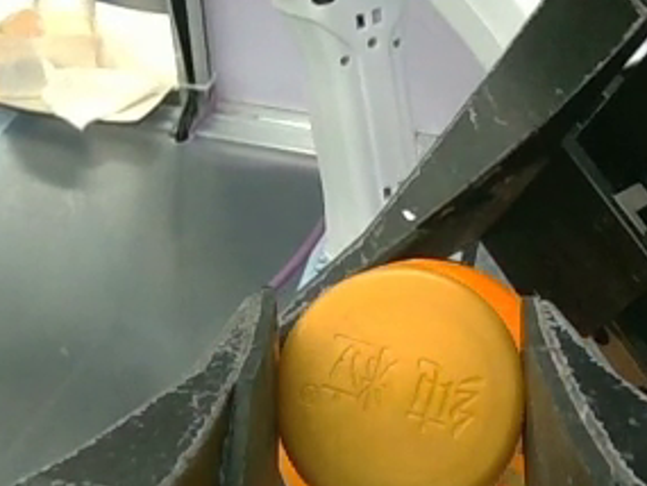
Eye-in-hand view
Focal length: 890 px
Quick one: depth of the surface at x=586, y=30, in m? 0.175 m
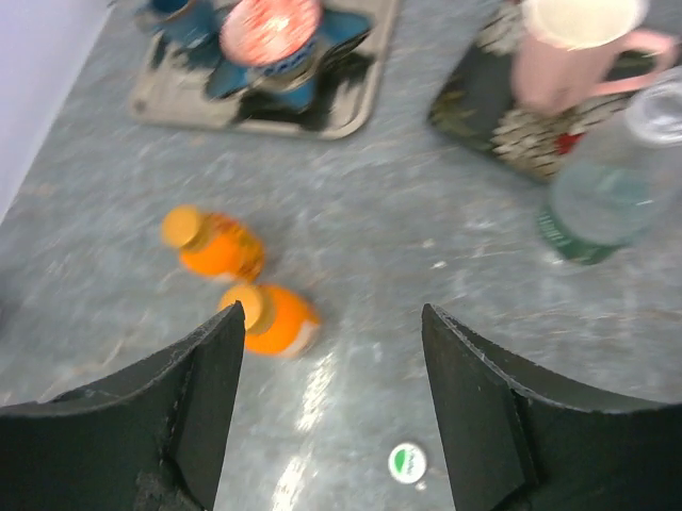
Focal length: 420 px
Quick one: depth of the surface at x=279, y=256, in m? 0.464 m
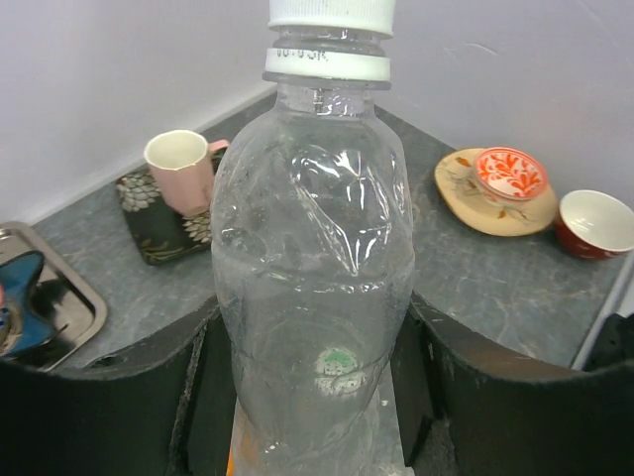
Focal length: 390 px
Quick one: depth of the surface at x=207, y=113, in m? 0.764 m
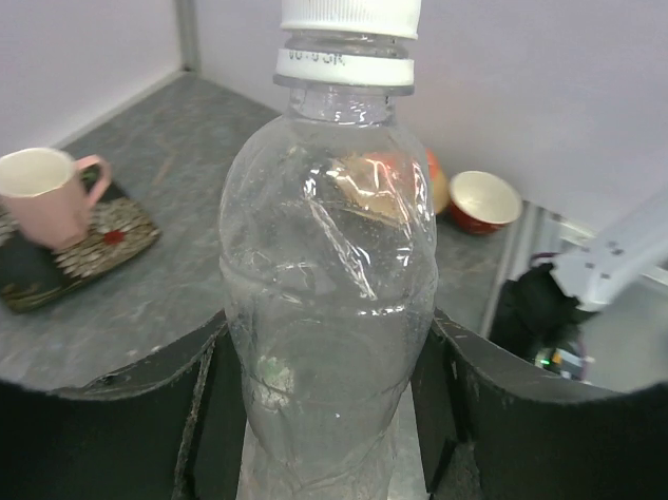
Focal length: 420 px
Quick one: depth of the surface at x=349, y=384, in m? 0.094 m
